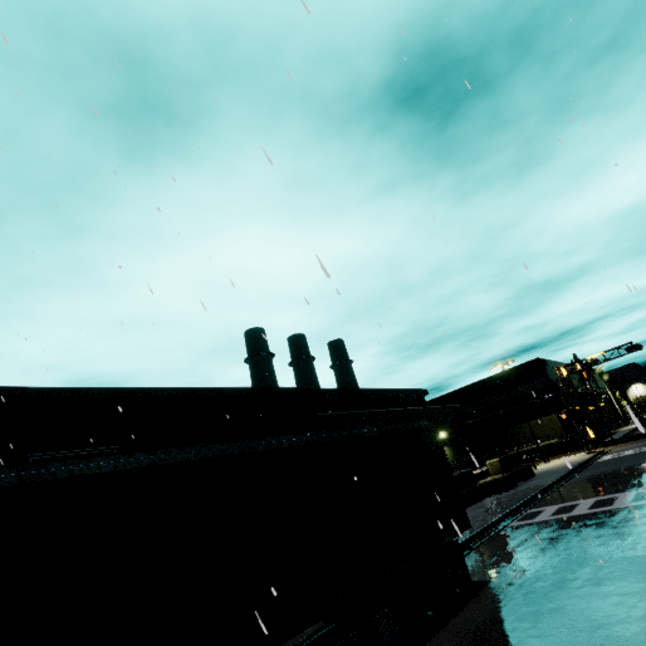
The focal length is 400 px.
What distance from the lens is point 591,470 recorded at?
25316 mm

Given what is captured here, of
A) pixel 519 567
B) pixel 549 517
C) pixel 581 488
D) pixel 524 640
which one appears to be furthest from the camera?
pixel 581 488

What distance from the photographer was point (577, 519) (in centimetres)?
1357

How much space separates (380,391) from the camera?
39629mm

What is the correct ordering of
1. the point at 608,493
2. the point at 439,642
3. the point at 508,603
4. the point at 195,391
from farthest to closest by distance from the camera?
the point at 195,391, the point at 608,493, the point at 508,603, the point at 439,642

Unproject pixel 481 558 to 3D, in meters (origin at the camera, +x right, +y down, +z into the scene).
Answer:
(4.81, 7.14, 12.22)

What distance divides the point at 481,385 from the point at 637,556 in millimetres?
46382

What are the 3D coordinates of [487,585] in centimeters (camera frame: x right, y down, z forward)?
(395, 632, 973)

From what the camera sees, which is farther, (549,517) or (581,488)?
(581,488)

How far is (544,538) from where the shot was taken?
1239cm

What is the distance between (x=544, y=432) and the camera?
43145 mm

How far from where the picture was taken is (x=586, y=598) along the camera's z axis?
7381 millimetres

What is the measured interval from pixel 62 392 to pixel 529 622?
2095cm

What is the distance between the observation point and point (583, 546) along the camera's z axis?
1051 cm

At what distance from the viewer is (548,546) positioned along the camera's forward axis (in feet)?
37.6

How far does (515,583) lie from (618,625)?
3.38 meters

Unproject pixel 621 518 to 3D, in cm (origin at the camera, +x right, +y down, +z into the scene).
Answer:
(904, 593, 1211)

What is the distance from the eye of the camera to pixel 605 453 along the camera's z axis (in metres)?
33.5

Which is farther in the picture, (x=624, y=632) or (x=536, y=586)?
(x=536, y=586)

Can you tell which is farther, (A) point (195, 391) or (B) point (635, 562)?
(A) point (195, 391)

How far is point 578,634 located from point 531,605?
1.72 meters

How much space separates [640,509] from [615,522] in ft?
4.47

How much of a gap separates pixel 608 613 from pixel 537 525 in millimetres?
8740
